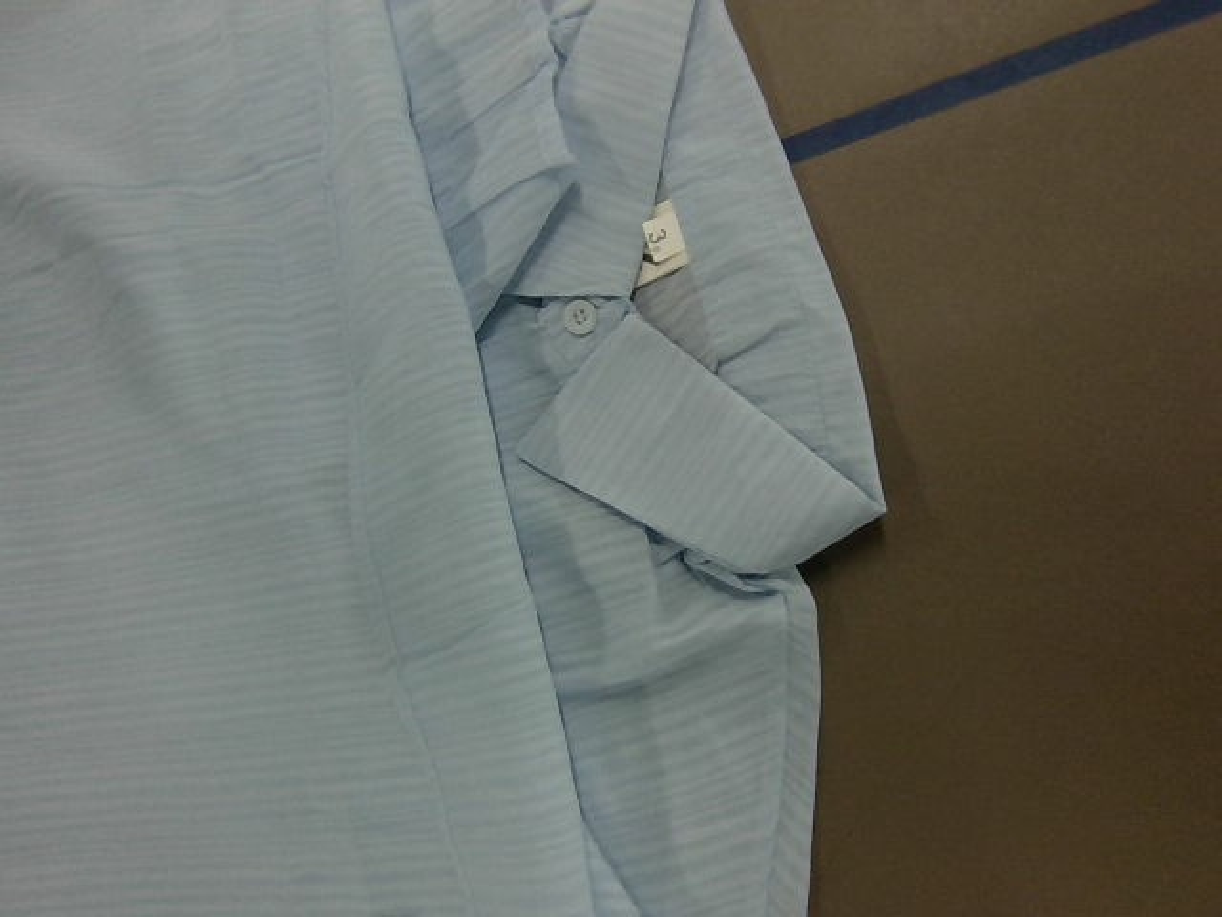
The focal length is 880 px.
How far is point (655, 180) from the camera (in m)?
0.307
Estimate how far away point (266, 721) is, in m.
0.323
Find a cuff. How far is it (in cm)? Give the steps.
Pixel: (642, 430)
Opposite edges: (571, 380), (802, 558)
Span in the image = sqrt((802 - 571)^2 + (558 - 380)^2) = 292 px
Actual span ≈ 9.8 cm
Depth = focal length * actual span / span in the image = 880 * 9.8 / 292 = 29.5 cm
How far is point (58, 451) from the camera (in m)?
0.369
